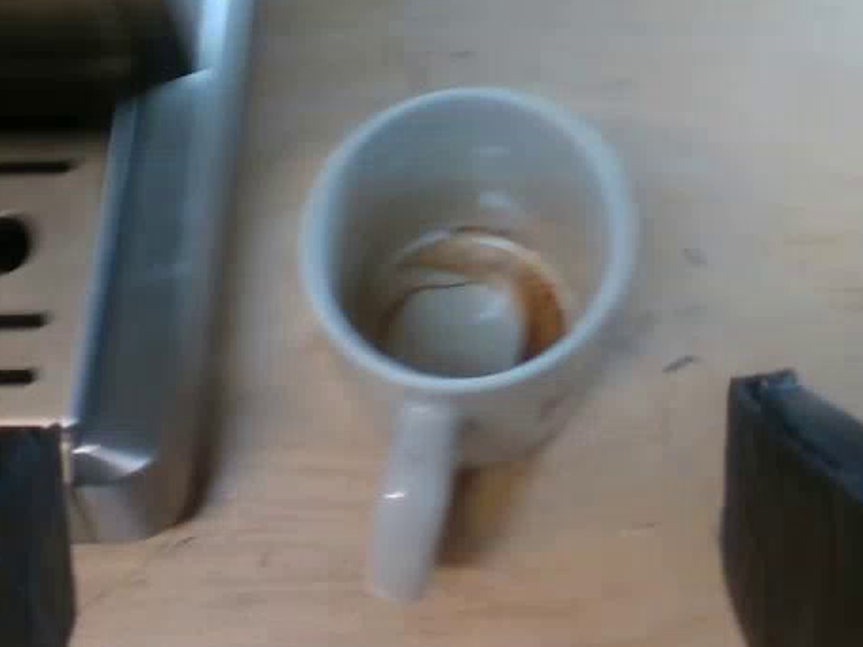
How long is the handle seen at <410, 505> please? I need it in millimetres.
Looks like 51 mm.

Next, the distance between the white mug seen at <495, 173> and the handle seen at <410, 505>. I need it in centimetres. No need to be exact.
Around 10 cm.

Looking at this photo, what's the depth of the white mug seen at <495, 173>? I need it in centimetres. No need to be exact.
Close to 33 cm.

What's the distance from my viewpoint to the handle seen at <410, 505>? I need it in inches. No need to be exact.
11 in from the camera.

